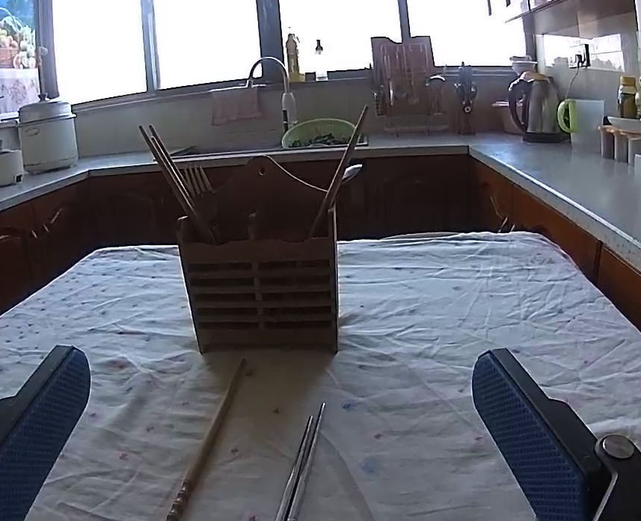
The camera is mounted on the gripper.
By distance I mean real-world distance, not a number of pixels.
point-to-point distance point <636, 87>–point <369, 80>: 1.17 metres
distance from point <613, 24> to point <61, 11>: 2.77 metres
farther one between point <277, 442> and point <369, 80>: point <369, 80>
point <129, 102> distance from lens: 2.10 metres
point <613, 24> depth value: 1.19 metres
